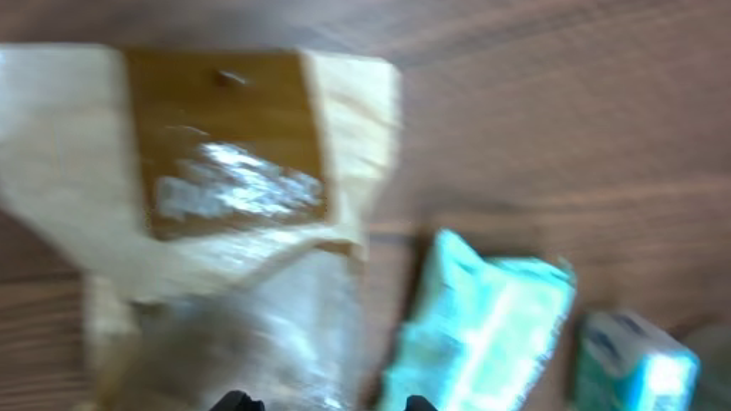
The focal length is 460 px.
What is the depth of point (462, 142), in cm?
21.7
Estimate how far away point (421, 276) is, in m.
0.236
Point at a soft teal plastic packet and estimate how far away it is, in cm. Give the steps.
Pixel: (492, 303)
Edges: (402, 330), (535, 380)
Span in the image = √((535 − 402)² + (380 − 330)²) = 142 px
True span ≈ 7.0 cm
Depth = focal length × true span / span in the image = 460 × 7.0 / 142 = 22.7 cm
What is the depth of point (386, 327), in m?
0.241
